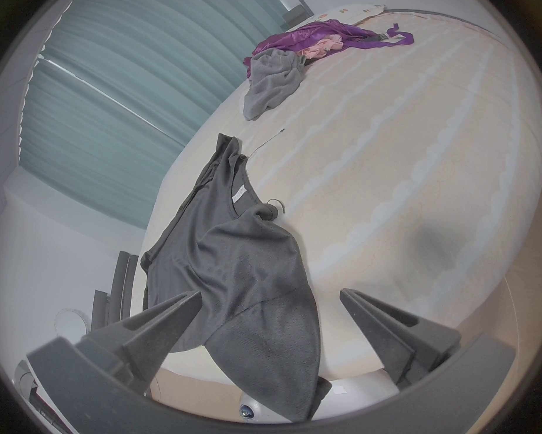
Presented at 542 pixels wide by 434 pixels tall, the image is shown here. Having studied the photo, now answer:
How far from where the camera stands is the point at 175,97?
102.8 cm

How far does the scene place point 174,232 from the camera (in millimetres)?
403

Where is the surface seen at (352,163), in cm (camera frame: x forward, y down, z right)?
(15.2, -5.9, 9.1)

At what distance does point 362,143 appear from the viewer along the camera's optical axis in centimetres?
15.1

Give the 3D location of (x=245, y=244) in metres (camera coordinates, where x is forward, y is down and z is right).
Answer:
(0.194, 0.036, -0.033)

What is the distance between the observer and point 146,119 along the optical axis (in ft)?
3.471

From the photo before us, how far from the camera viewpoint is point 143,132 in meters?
1.141

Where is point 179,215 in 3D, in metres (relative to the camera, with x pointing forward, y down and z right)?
(0.413, -0.005, -0.274)

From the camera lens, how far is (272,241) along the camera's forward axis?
0.169 metres

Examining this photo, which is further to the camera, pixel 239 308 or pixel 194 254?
pixel 194 254

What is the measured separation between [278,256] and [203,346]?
0.187 meters

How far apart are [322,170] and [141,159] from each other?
6.644ft

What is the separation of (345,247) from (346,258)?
0.033 ft

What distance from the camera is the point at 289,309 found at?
12.4 cm

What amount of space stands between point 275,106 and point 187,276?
43.0 cm

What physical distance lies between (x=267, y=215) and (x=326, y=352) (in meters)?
0.153

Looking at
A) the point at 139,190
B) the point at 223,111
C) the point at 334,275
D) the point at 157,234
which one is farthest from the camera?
the point at 139,190

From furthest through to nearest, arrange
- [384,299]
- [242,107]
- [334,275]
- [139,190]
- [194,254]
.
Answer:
[139,190] > [242,107] > [194,254] > [334,275] > [384,299]

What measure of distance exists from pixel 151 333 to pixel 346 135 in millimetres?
246

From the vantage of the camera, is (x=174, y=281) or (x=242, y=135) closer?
(x=174, y=281)

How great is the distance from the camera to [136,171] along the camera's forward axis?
1403 mm

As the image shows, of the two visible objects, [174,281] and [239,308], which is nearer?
[239,308]

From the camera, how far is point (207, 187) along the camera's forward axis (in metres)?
0.359
